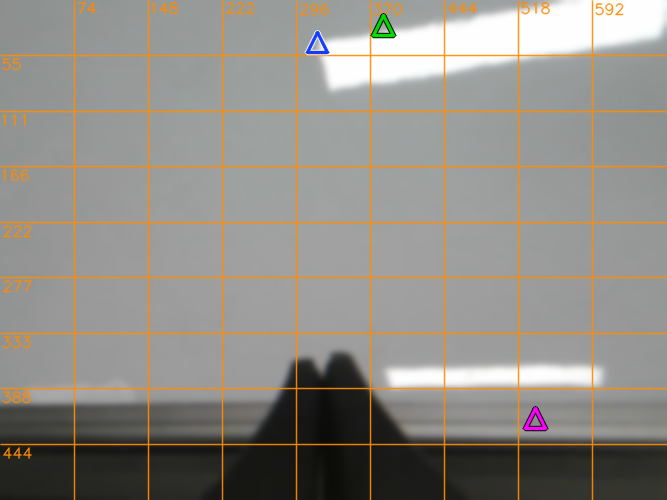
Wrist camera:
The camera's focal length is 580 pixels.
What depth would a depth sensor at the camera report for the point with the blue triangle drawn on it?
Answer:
13.3 inches
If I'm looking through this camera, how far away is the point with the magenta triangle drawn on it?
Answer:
11.1 inches
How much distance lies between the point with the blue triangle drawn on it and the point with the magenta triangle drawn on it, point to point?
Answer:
9.2 inches
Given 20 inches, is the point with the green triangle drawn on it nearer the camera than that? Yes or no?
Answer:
yes
